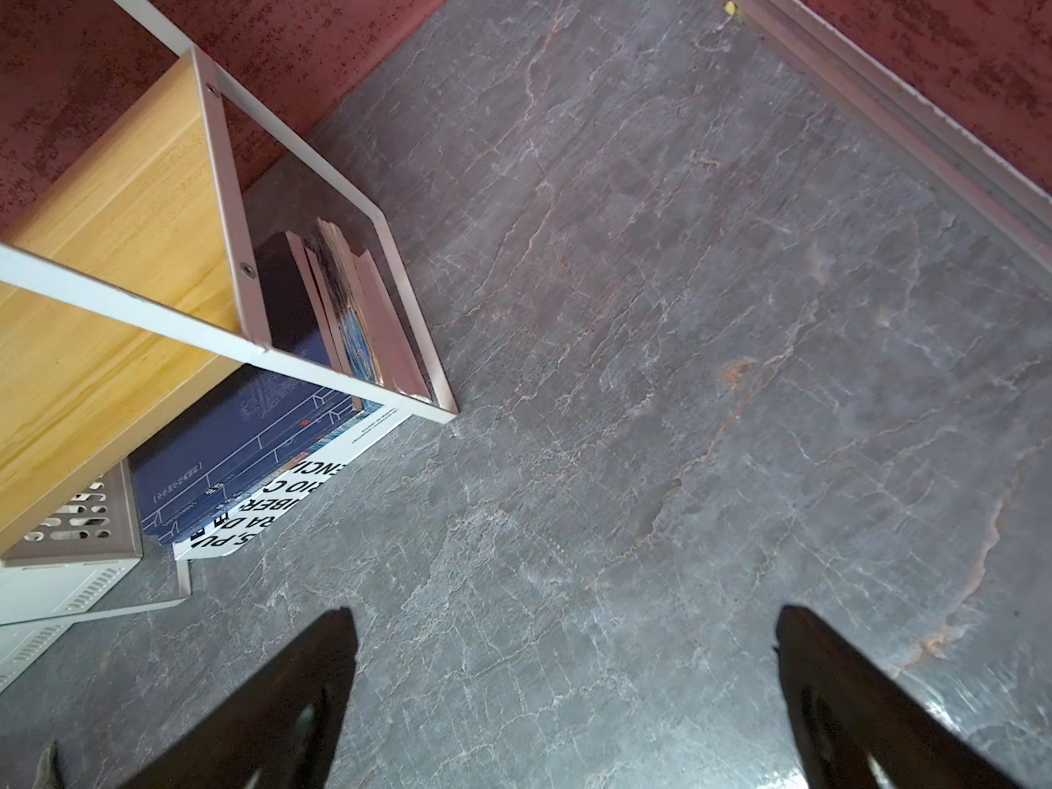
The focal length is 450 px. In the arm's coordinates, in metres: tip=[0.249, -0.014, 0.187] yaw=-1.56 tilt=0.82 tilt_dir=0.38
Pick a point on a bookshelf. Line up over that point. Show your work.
Bookshelf: at (160, 307)
Where the gripper would land: (675, 567)
Error right in the picture ~ -0.139 m
Error up in the picture ~ 0.086 m
Picture right, in the arm's axes = (cos(yaw), sin(yaw)) = (cos(-1.56), sin(-1.56)) = (0.011, -1.000)
Picture up, in the arm's axes = (-sin(yaw), cos(yaw)) = (1.000, 0.011)
Move = error right * picture right + error up * picture up = -0.139 * (0.011, -1.000) + 0.086 * (1.000, 0.011) = (0.084, 0.140) m
Goal = tip + move = (0.249, -0.014) + (0.084, 0.140) = (0.333, 0.126) m
Length of the move = sqrt(0.084**2 + 0.140**2) = 0.163 m
Lined up before moving (within 0.02 m)? 0.163 >= 0.02, so no
